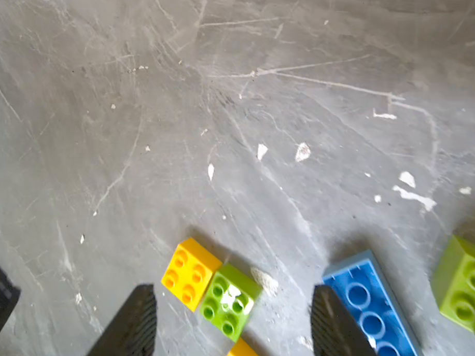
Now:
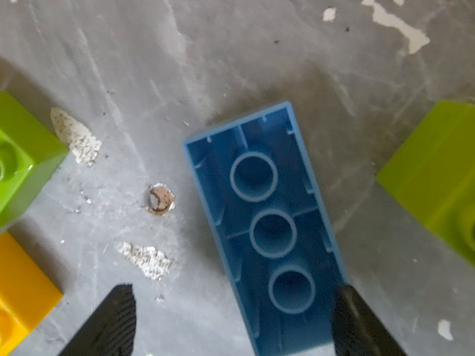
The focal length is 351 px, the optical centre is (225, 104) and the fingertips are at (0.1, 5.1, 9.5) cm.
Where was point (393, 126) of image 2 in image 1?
[431, 252]
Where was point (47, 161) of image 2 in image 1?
[257, 298]
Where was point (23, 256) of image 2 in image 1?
[250, 350]
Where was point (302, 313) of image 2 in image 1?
out of view
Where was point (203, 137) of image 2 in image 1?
[328, 276]
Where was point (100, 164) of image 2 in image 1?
[280, 294]
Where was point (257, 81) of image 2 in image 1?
[350, 238]
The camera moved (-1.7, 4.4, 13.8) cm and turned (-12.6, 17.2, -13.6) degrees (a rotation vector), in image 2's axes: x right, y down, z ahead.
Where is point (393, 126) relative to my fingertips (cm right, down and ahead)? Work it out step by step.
Match in image 1: (431, 252)
Lens distortion: small
With the camera's turn undone = (431, 252) rotated by (12.6, -17.2, 13.6) degrees = (275, 183)
Shift in x = 275 - 393 = -118 px
Pixels from centre = 275 - 225 = 50 px
Depth = (focal length × move right - pixels from centre × move ahead) / shift = (351 × (-1.7) - 50 × 13.8) / (-118) = (-596.7 - 690) / (-118) = -1286.7 / (-118) = 10.9 cm
Right of the camera = (x - centre x) × depth / focal length = (393 - 225) × 10.9 / 351 = 5.2 cm
Down from the camera = (y - centre y) × depth / focal length = (126 - 104) × 10.9 / 351 = 0.7 cm
From the fingertips = (right, down, depth) - fingertips = (5.2, 0.7, 10.9) - (0.1, 5.1, 9.5) = (5.1, -4.4, 1.4) cm
Between the fingers? no
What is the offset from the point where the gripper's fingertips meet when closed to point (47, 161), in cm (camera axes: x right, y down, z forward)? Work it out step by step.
Match in image 1: (257, 298)
Lens distortion: small, but non-square pixels can throw off triangulation
Estimated depth ≈ 11.4 cm
Right of the camera ≈ -5.8 cm
Down from the camera ≈ 1.7 cm
From the fingertips = (right, down, depth) - fingertips = (-5.8, 1.7, 11.4) - (0.1, 5.1, 9.5) = (-5.9, -3.4, 1.9) cm
Between the fingers? no
